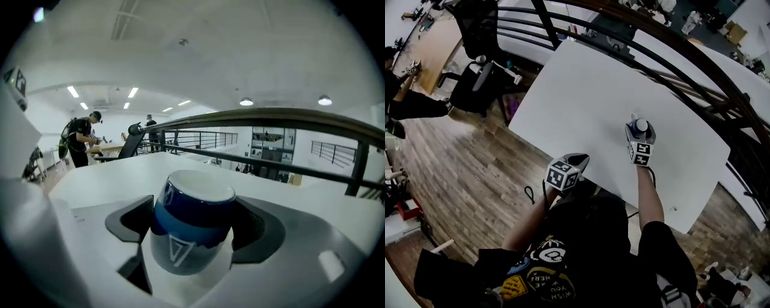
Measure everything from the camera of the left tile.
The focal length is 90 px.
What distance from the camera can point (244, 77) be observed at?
2723 millimetres

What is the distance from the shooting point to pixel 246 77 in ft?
8.88

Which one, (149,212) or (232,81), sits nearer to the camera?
(149,212)

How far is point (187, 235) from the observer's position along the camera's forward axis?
6.7 centimetres

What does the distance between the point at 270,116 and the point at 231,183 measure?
31.3 cm

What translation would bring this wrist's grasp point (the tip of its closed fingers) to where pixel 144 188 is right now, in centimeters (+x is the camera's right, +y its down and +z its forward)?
(-11.9, 4.2, 10.8)

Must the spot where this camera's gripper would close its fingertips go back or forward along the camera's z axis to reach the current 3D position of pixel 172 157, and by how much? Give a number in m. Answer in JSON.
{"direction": "forward", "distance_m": 0.404}

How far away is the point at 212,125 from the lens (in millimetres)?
507

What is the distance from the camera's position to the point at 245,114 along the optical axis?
35.6 cm

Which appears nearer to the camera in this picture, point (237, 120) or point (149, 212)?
point (149, 212)

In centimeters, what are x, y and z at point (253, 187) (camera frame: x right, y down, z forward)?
(16.8, 9.7, 21.2)

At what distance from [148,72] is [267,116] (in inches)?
109.03

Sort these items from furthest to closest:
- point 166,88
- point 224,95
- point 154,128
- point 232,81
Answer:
1. point 224,95
2. point 232,81
3. point 166,88
4. point 154,128

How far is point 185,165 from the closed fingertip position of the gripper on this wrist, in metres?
0.29

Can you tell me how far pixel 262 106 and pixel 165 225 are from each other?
22.471 ft

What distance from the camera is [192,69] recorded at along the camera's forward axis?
87.68 inches

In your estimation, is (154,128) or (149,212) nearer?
(149,212)

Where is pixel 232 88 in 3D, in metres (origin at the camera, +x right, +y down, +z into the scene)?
(1.831, -2.874, 3.370)

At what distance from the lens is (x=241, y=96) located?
388.8 centimetres

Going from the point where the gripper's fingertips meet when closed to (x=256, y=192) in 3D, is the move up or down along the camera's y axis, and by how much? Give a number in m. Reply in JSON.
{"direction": "down", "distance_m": 0.047}

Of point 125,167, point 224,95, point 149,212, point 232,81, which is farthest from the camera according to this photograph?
point 224,95

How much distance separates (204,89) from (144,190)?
3765 millimetres

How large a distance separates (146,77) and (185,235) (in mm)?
2890

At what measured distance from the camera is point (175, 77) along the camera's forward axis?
218.8 centimetres

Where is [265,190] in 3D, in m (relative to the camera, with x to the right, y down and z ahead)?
(0.200, 0.100, 0.195)

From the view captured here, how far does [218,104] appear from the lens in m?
3.92

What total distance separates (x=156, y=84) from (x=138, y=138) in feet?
6.54
